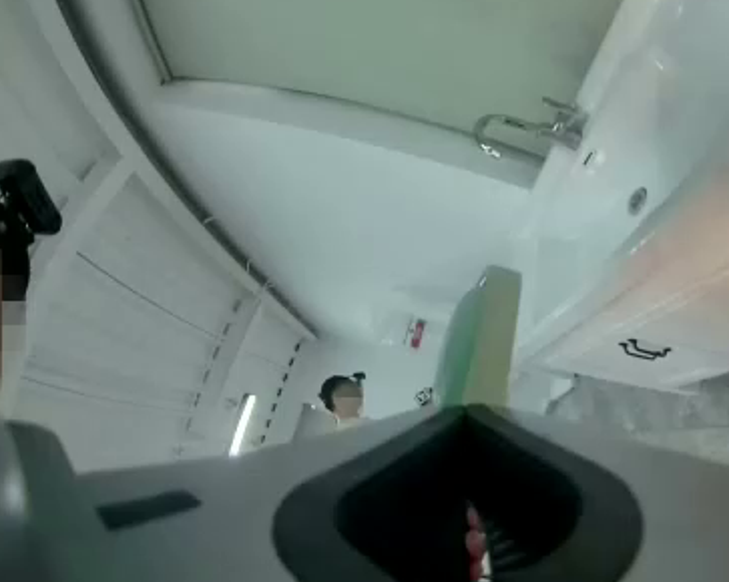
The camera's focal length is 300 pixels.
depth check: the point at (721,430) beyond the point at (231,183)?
nope

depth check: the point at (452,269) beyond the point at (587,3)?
yep

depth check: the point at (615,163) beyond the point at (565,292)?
nope

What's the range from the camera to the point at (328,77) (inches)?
approximately 36.8 inches

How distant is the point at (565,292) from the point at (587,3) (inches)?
approximately 28.4 inches

